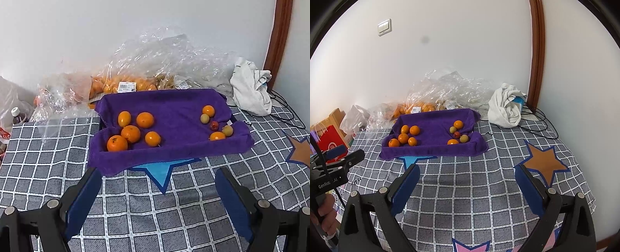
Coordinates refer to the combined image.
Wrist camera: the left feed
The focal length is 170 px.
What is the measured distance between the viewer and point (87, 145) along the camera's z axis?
1.179ft

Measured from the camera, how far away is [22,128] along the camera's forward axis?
36.5 cm

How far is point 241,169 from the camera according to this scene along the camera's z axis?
0.32m

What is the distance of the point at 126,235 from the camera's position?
22.1cm

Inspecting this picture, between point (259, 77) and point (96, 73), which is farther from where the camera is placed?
point (96, 73)

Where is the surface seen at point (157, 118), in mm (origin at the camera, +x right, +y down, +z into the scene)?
(6, -19, 429)

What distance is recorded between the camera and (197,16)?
48.9 centimetres

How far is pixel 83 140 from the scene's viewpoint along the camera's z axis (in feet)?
1.19

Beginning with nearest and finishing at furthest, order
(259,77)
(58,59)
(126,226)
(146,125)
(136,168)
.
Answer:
(126,226) < (136,168) < (146,125) < (259,77) < (58,59)

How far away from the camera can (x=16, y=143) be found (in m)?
0.34

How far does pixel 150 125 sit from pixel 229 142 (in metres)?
0.18

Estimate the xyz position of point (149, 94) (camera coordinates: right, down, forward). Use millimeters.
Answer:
(-14, -88, 466)

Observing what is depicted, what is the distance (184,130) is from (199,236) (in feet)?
0.80

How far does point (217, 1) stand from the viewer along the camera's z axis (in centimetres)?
45.2

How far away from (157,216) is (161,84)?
15.43 inches

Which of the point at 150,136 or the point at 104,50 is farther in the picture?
the point at 104,50

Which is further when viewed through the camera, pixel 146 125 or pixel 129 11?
pixel 129 11

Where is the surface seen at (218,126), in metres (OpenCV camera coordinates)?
(0.157, 0.002, 0.394)

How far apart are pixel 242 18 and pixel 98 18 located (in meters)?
0.54

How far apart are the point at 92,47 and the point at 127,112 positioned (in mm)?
296

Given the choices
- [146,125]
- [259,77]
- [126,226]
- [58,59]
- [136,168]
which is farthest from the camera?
[58,59]

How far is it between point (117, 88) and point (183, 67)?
22.9 centimetres

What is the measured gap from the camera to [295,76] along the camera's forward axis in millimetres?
502
